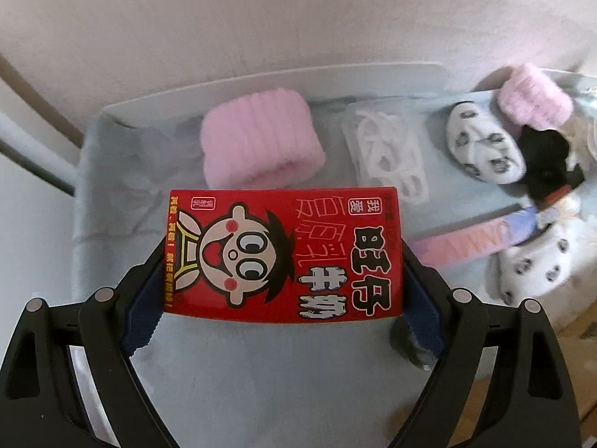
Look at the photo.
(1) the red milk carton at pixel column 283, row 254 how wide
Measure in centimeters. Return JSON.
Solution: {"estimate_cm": 4.6}
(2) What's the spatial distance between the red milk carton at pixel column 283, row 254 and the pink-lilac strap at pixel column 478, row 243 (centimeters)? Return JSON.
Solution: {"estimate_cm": 13.6}
